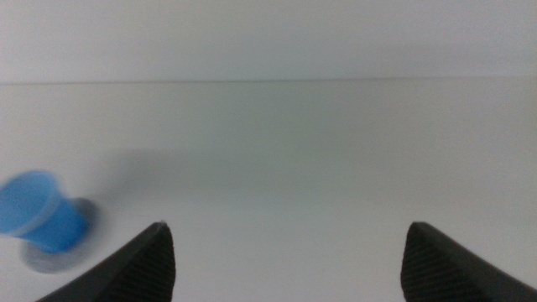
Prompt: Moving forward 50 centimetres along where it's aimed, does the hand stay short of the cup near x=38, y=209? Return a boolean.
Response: false

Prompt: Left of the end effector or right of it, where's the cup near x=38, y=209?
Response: left

